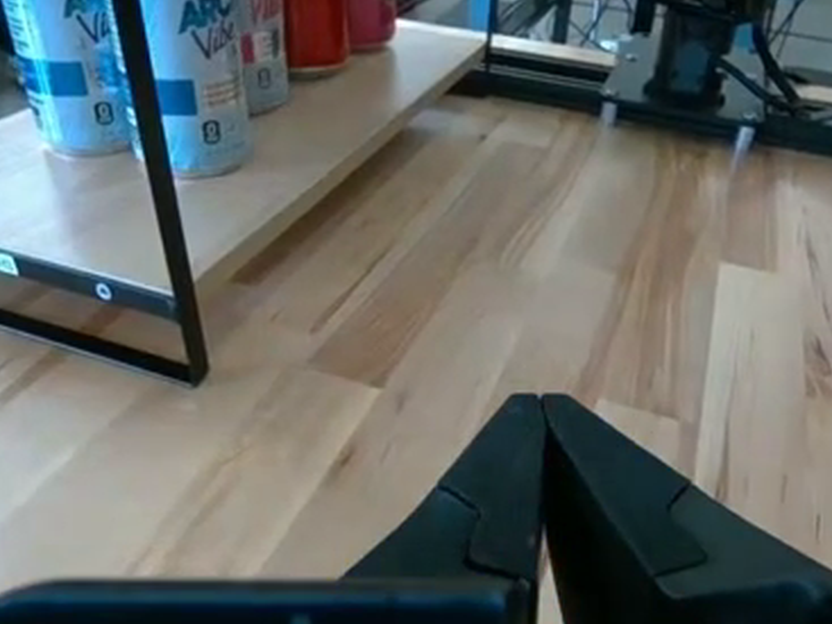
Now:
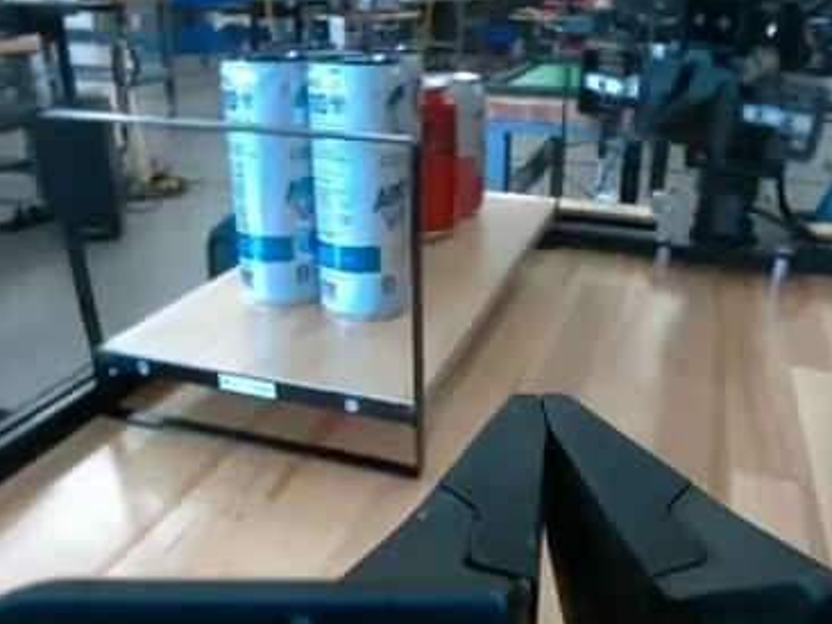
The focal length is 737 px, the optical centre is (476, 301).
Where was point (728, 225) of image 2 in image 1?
[690, 81]
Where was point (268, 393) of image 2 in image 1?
[8, 268]
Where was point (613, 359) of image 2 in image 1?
[504, 240]
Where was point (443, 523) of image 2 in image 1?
on the gripper
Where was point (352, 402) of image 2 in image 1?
[104, 287]
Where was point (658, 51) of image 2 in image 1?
out of view
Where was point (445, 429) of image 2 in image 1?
[262, 322]
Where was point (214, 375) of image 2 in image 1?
out of view
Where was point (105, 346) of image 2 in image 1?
out of view
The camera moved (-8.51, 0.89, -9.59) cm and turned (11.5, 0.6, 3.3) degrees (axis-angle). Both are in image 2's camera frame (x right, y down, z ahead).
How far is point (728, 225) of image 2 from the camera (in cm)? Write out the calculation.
In image 1: (690, 81)
Lens distortion: small
Corrected for the turn = (690, 81) rotated by (-11.5, -0.6, -3.3) degrees = (665, 224)
Disparity in x = 665 − 728 = -63 px
Pixels from centre = 665 − 476 = 189 px
Depth = (focal length × move right − pixels from centre × move ahead) ÷ disparity = (737 × (-8.51) − 189 × (-9.59)) ÷ (-63) = (-6271.87 − (-1812.51)) ÷ (-63) = -4459.36 ÷ (-63) = 70.8 cm
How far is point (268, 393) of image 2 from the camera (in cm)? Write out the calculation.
In image 1: (8, 268)
Lens distortion: small
Corrected for the turn = (8, 268) rotated by (-11.5, -0.6, -3.3) degrees = (-7, 445)
Disparity in x = -7 − 268 = -275 px
Pixels from centre = -7 − 476 = -483 px
Depth = (focal length × move right − pixels from centre × move ahead) ÷ disparity = (737 × (-8.51) − (-483) × (-9.59)) ÷ (-275) = (-6271.87 − 4631.97) ÷ (-275) = -10903.84 ÷ (-275) = 39.7 cm
